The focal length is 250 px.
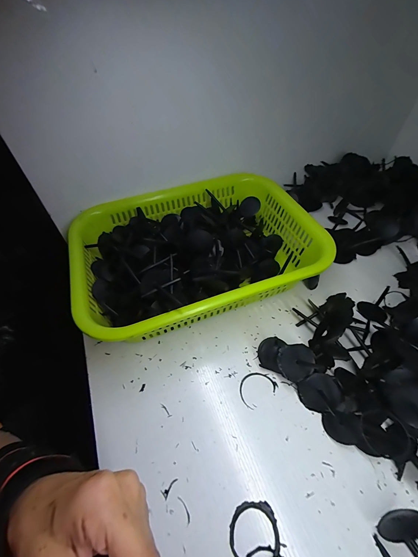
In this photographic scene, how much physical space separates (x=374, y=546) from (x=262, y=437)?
124 millimetres

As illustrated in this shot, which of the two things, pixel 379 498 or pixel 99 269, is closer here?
pixel 379 498

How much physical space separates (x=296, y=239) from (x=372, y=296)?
0.495 ft

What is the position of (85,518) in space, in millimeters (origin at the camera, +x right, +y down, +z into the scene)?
(-67, 129, 139)

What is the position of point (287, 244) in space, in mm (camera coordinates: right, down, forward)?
(135, -59, 440)

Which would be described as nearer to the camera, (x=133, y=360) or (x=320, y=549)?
(x=320, y=549)

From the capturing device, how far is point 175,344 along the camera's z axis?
36.6 cm

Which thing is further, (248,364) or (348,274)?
(348,274)

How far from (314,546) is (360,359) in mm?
194

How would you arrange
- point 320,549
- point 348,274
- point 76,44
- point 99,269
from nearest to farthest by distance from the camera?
point 76,44 < point 320,549 < point 99,269 < point 348,274

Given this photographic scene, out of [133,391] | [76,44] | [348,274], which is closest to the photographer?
[76,44]

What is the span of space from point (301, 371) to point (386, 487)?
0.131 meters

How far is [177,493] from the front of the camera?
268 mm

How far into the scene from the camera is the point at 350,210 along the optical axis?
0.524 metres

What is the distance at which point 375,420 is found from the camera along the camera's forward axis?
288 millimetres

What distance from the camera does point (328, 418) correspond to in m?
0.307

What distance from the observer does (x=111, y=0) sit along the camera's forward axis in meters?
0.191

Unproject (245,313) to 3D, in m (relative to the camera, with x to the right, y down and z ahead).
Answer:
(0.056, 0.055, 0.397)

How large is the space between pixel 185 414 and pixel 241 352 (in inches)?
4.18

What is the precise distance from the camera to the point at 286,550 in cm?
24.3

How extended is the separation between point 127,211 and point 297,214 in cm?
29.0

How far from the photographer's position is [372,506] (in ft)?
0.862

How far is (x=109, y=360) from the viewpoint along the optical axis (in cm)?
35.3
